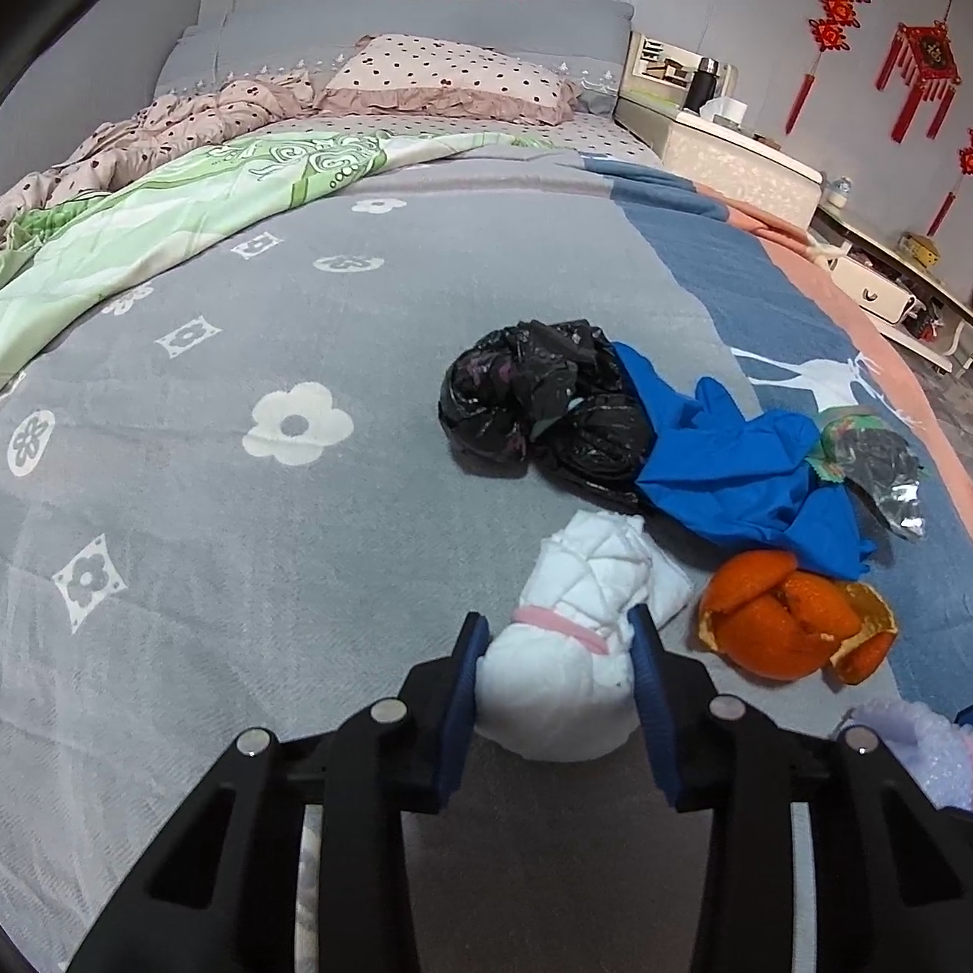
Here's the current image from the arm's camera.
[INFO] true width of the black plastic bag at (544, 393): 7.7 cm
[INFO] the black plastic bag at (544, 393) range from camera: 14.6 cm
